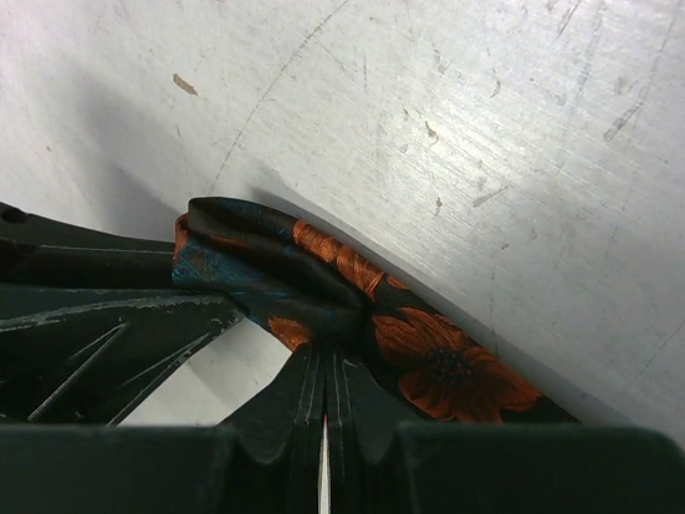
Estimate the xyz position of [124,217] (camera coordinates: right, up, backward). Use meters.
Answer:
(-0.099, 0.018, -0.218)

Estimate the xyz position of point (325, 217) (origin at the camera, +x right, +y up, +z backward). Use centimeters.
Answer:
(-0.5, 1.2, -14.4)

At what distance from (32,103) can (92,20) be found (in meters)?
0.081

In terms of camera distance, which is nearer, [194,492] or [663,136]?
[194,492]

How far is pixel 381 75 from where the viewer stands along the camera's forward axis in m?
0.117

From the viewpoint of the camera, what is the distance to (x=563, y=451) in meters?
0.031

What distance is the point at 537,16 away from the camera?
0.093m

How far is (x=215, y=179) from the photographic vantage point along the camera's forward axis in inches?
6.63

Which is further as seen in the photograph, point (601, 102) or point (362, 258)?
point (362, 258)

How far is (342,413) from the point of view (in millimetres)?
85

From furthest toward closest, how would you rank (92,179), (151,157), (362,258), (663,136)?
(92,179), (151,157), (362,258), (663,136)

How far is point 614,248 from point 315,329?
7.6 cm

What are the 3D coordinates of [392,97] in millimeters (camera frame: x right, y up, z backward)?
(12, 38, -117)

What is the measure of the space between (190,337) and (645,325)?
4.85 inches

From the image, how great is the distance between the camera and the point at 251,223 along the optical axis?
0.147 metres

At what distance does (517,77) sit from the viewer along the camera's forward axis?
9.9 centimetres

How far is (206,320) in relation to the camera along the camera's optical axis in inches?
5.93

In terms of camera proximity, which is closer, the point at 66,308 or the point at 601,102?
the point at 601,102

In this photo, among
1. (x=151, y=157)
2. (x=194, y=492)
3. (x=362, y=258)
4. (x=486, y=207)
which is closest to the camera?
(x=194, y=492)

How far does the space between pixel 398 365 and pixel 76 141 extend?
0.599 ft

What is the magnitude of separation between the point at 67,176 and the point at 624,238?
24.1 cm

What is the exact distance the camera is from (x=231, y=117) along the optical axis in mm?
153

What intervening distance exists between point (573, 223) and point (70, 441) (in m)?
0.099
